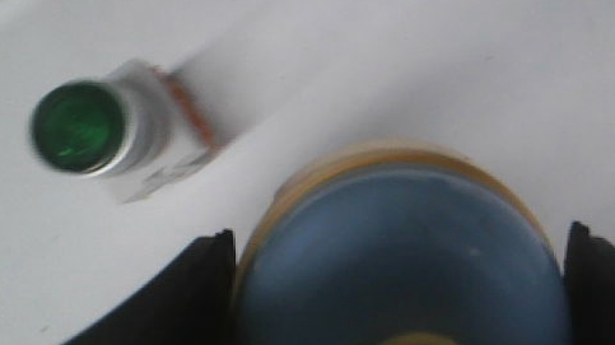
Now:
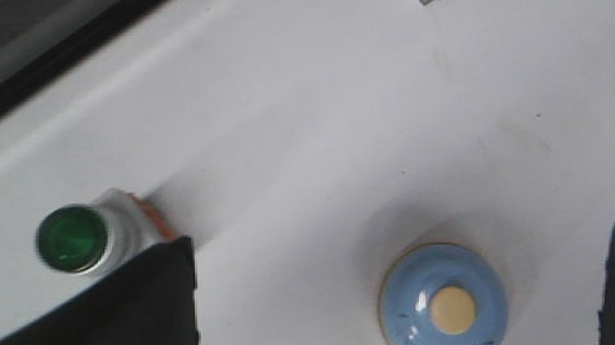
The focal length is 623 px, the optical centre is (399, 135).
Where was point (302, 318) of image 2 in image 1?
hidden
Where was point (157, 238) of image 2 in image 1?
[187, 128]
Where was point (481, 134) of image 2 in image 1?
[591, 14]
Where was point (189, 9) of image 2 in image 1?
out of view
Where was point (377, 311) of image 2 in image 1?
hidden
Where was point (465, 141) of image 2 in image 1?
[570, 23]
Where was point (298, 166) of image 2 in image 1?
[359, 43]
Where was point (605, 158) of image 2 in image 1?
out of view
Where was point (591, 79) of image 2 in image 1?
out of view
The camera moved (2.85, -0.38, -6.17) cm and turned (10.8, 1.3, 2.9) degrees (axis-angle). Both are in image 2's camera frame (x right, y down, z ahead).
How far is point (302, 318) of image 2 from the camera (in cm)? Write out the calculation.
Same point in image 1: hidden, so can't triangulate
Depth by eye: about 29.7 cm
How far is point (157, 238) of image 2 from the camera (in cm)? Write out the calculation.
Same point in image 1: (187, 128)
Lens distortion: small
Without the rotation = (187, 128) rotated by (-10.8, -1.3, -2.9) degrees = (170, 258)
Disparity in y = 258 - 238 = 20 px
Pixels from centre = 258 - 135 = 123 px
Depth = (focal length * move down - pixels from centre * move ahead) / disparity = (623 * (-0.38) - 123 * (-6.17)) / 20 = (-236.74 - (-758.91)) / 20 = 522.17 / 20 = 26.1 cm
